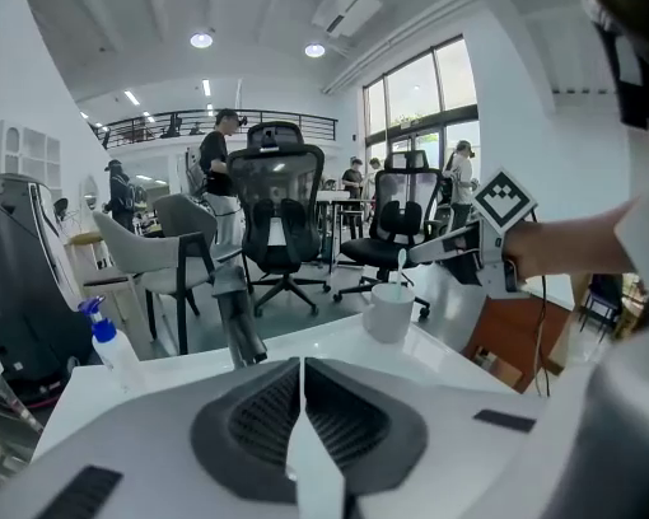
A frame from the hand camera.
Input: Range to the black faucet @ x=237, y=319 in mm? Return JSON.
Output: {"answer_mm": 214}
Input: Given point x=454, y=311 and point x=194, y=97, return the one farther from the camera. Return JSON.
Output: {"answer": "point x=194, y=97"}
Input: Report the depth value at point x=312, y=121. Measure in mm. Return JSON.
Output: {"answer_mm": 5465}
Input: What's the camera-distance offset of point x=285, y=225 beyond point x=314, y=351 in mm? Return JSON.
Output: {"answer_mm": 710}
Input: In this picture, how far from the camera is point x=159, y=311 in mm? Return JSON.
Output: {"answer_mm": 1123}
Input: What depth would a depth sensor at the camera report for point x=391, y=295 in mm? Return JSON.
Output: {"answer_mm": 355}
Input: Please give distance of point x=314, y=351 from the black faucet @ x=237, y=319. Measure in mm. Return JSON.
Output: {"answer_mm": 177}
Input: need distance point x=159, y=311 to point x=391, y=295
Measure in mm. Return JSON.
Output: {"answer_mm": 1604}
